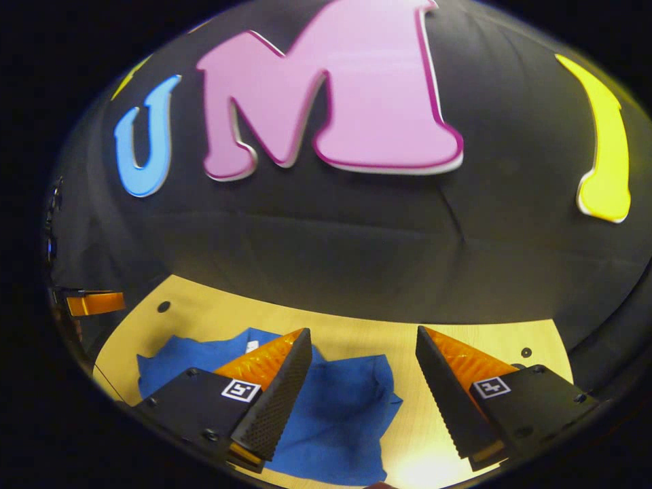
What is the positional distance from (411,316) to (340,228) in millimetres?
244

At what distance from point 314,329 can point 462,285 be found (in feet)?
0.98

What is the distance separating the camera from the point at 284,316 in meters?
0.46

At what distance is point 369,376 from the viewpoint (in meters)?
0.29

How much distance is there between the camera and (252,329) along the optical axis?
0.41m

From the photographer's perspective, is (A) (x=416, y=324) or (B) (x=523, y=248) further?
(A) (x=416, y=324)

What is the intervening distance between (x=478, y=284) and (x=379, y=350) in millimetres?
216

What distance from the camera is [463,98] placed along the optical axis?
0.14 m

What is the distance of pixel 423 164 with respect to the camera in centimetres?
20.4

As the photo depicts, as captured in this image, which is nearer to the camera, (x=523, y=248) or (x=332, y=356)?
(x=523, y=248)

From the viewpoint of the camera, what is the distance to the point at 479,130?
0.514 feet

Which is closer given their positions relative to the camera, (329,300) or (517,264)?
(517,264)

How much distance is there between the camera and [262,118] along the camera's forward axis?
230 millimetres

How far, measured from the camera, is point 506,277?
25.0 cm

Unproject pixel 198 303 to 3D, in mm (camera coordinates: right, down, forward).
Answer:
(-370, 181, 523)

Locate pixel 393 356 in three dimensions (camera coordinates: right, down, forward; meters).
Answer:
(0.111, 0.225, 0.321)

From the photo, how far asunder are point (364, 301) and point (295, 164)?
0.29 m
